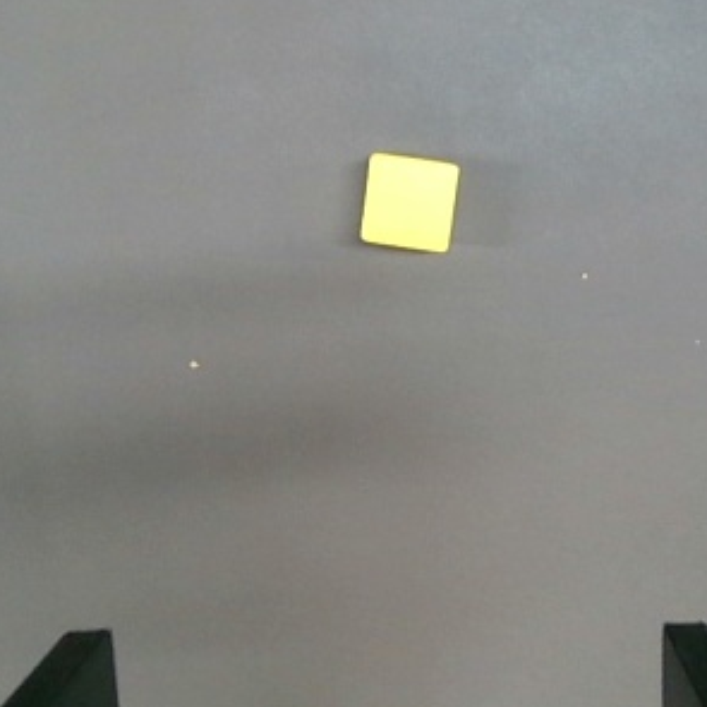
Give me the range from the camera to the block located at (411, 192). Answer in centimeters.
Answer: Roughly 51.2 cm
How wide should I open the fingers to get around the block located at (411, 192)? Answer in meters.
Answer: Roughly 0.049 m
